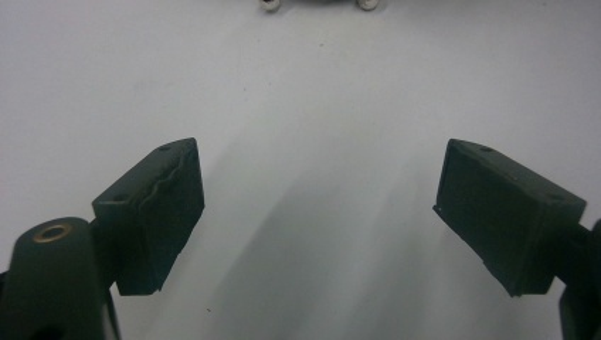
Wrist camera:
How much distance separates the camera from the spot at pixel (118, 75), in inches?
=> Estimated at 6.9 inches.
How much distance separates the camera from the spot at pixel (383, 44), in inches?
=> Estimated at 6.4 inches.
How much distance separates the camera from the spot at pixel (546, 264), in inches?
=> Estimated at 2.7 inches.
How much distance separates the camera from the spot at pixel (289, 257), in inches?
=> Estimated at 4.6 inches.
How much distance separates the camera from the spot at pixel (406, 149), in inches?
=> Estimated at 5.2 inches.
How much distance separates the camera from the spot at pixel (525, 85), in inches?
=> Estimated at 5.6 inches.
